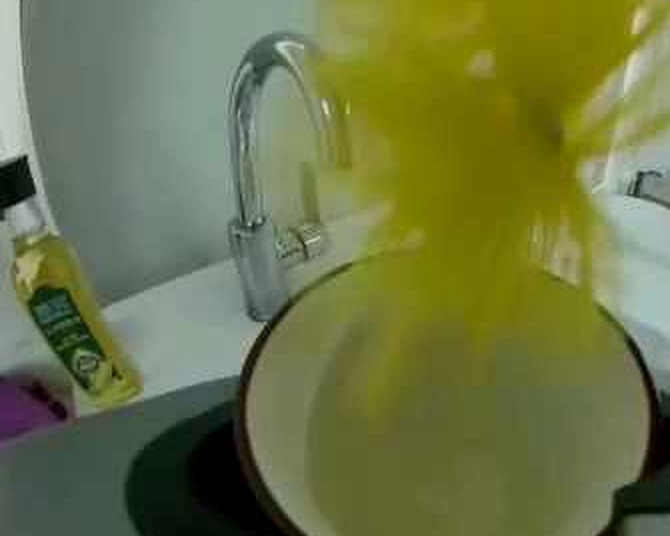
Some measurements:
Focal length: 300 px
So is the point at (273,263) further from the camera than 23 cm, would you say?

Yep

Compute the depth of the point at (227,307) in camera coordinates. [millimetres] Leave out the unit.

345

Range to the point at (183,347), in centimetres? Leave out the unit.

31.0

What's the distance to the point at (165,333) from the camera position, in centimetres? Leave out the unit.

32.0

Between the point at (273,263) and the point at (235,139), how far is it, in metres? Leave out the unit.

0.120

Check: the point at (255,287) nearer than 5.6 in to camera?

Nope

